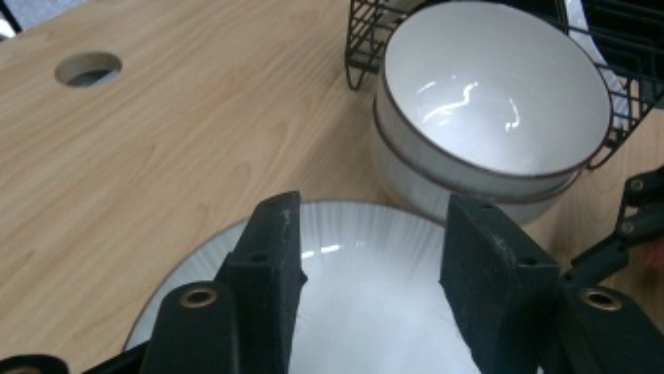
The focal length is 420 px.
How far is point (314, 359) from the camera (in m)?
0.194
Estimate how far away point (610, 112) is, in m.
0.203
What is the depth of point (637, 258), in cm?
26.0
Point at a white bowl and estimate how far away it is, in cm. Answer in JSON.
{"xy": [493, 100], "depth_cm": 23.3}
